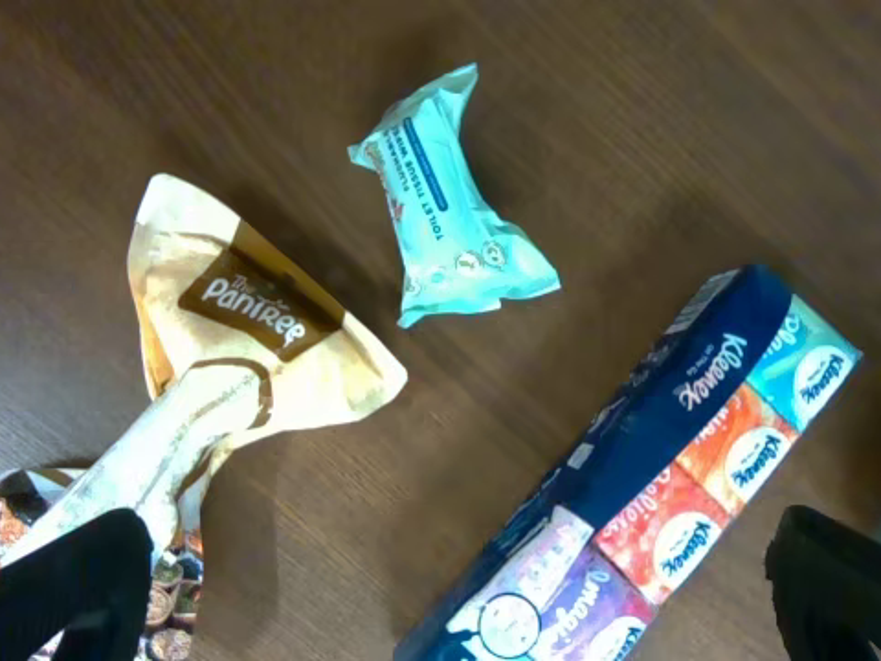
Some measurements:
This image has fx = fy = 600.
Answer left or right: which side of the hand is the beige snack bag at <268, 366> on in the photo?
Left
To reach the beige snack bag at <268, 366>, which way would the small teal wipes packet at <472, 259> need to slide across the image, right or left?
Left
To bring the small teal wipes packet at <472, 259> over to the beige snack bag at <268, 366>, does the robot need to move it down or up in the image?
Down
